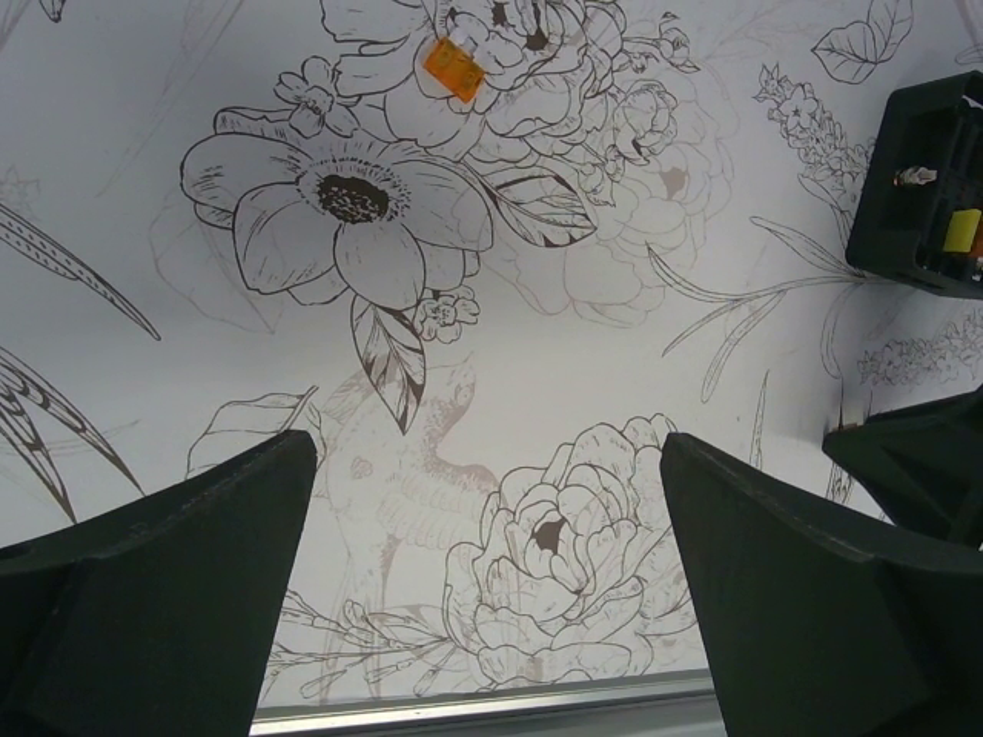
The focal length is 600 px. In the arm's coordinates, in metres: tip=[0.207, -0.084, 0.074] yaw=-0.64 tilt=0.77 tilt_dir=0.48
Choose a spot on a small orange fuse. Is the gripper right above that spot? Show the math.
Small orange fuse: pixel (449, 62)
Going straight down, the gripper lands at: (396, 384)
Error right in the picture ≈ 0.022 m
Error up in the picture ≈ 0.108 m
Picture right, in the arm's axes = (cos(yaw), sin(yaw)) = (cos(-0.64), sin(-0.64)) = (0.802, -0.597)
Picture up, in the arm's axes = (-sin(yaw), cos(yaw)) = (0.597, 0.802)
Move = error right × picture right + error up × picture up = 0.022 × (0.802, -0.597) + 0.108 × (0.597, 0.802) = (0.082, 0.073) m
Target = tip + move = (0.207, -0.084) + (0.082, 0.073) = (0.289, -0.011) m
Distance to move = √(0.082² + 0.073²) = 0.110 m
Lined up (within 0.02 m)? 0.110 ≥ 0.02, so no
